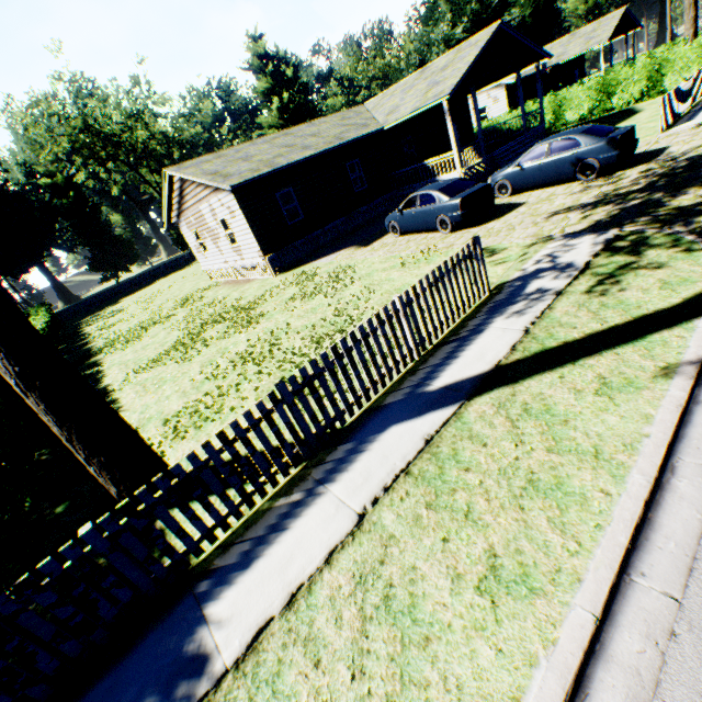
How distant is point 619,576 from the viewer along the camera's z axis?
107 inches

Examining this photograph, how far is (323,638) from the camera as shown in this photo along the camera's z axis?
302 cm

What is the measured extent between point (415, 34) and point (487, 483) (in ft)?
252

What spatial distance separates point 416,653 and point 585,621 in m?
1.25

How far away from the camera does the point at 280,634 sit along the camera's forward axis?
318cm

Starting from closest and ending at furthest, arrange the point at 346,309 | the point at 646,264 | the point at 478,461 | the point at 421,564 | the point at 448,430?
1. the point at 421,564
2. the point at 478,461
3. the point at 448,430
4. the point at 646,264
5. the point at 346,309

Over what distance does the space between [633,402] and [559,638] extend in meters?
2.63

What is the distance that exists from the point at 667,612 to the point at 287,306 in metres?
11.6

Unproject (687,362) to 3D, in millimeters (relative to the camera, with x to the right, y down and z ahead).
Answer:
(3902, 134, 4074)

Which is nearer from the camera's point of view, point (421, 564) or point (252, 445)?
point (421, 564)

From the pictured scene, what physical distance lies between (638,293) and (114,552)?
787 centimetres

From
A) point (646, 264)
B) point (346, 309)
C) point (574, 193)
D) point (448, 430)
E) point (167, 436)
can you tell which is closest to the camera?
point (448, 430)

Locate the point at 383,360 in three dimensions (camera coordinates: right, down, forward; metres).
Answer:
(0.54, 0.16, 5.84)

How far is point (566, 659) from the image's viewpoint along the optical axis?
238 cm

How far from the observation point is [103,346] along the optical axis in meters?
19.1

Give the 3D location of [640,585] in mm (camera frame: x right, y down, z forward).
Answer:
(2187, 1772, 2656)

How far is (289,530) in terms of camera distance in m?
4.13

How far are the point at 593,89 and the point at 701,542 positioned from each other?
3265cm

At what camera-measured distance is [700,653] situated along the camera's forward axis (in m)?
2.26

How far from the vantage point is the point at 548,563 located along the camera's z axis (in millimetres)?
2887

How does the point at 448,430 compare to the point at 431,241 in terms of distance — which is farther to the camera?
the point at 431,241

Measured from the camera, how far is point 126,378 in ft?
39.5
